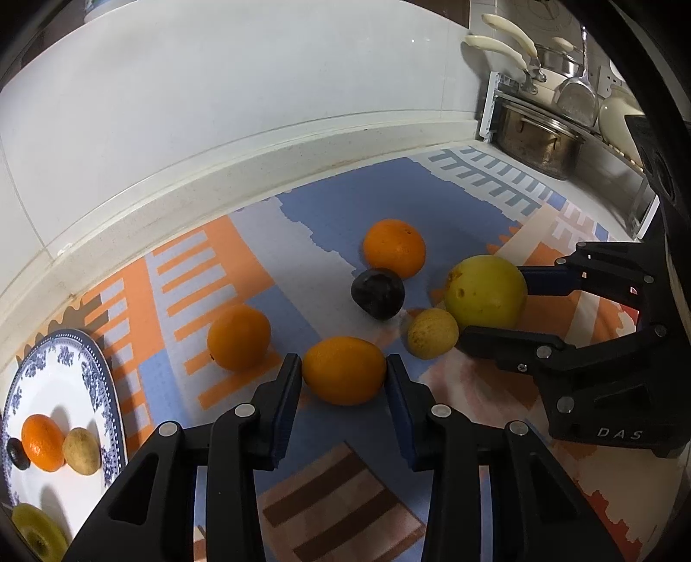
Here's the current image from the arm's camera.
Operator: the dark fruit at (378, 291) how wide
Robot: 29 millimeters
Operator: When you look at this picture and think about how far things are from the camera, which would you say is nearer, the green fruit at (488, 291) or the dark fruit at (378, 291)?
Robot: the green fruit
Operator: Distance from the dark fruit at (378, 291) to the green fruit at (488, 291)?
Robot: 57 millimeters
